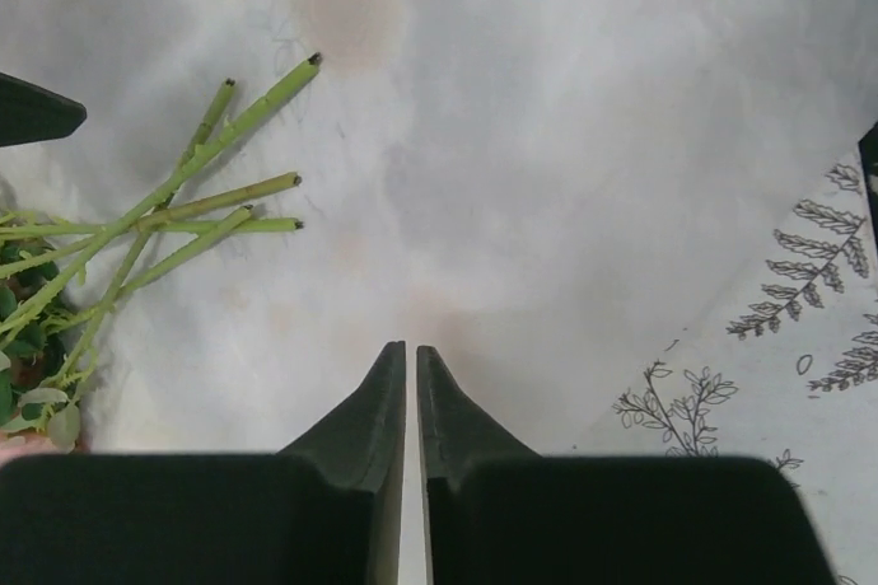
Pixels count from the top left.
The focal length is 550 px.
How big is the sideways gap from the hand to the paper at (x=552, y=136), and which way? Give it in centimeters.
right: 3.5 cm
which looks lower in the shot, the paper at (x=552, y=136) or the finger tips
the finger tips
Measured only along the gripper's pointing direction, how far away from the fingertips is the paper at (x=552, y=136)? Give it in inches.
~1.4 in
